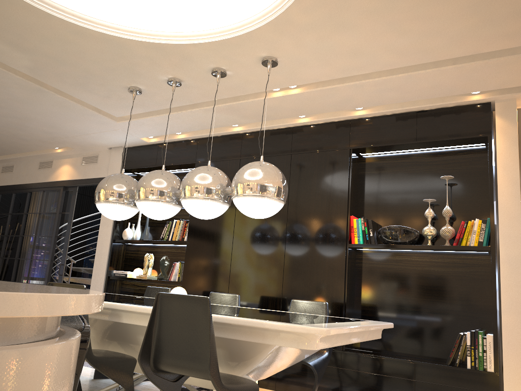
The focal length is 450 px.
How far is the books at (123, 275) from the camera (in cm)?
567.4
